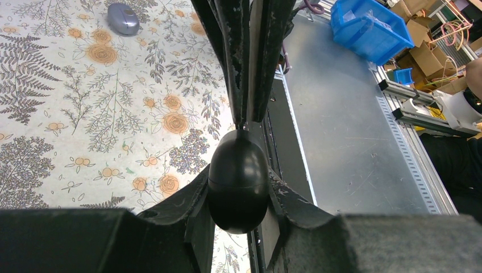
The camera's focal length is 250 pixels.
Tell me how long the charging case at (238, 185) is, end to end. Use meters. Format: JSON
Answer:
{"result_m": 0.043}
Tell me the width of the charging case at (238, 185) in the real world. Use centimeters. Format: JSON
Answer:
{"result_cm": 2.3}
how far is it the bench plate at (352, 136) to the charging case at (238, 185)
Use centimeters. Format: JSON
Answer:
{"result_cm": 56.2}
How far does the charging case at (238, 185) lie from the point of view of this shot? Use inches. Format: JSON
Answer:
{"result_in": 3.5}
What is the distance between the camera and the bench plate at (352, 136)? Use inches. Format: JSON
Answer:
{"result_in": 23.0}
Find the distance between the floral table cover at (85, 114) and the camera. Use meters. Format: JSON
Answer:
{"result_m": 0.348}
